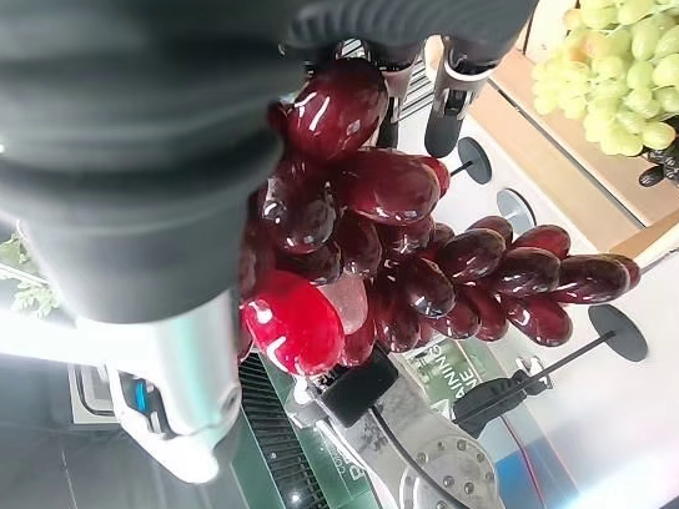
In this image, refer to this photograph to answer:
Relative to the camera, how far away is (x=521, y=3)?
0.080 meters

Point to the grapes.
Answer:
(447, 277)

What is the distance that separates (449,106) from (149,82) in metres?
0.133

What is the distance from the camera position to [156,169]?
0.054 meters

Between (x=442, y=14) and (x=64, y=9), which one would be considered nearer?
(x=64, y=9)

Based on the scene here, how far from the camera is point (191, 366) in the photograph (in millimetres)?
83

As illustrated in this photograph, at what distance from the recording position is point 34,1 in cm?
3.9

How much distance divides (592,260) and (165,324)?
14.5cm

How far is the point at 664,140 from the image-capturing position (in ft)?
1.246

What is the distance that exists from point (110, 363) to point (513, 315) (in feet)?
0.462

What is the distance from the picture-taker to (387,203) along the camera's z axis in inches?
4.27

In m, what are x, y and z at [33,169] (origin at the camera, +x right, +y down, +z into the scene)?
(-0.041, -0.012, 0.052)

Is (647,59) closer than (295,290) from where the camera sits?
No

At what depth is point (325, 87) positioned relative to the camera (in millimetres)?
104

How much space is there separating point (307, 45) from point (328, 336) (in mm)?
76

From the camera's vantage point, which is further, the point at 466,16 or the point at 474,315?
the point at 474,315

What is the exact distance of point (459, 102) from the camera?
0.505 feet

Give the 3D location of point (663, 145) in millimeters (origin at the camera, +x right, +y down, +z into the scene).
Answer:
(305, -103, 382)
